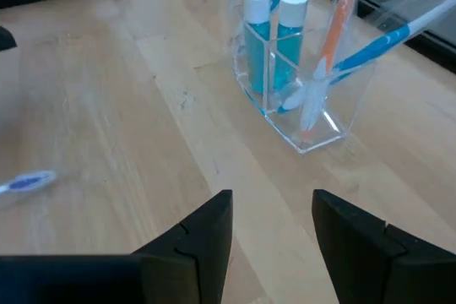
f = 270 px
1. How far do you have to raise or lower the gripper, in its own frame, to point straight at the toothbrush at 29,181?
1.7 inches down.
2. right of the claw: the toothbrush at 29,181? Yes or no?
No.
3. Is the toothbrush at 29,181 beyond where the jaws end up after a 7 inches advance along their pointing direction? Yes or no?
No.
